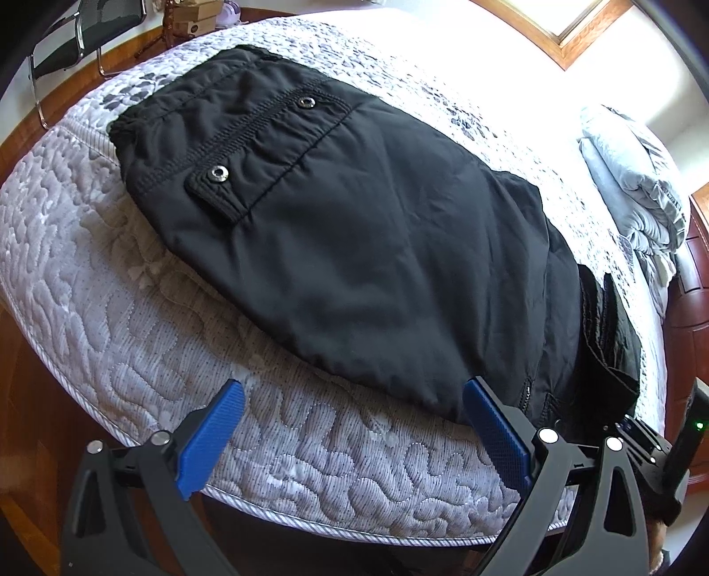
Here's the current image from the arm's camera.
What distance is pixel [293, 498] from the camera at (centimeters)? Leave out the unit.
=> 12.4
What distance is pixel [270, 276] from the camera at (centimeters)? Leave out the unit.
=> 12.2
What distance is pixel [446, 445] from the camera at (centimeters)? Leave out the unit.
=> 16.1
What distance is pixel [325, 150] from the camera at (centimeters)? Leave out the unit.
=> 14.5
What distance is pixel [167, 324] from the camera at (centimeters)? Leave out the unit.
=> 12.7
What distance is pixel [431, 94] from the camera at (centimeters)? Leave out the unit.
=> 36.0
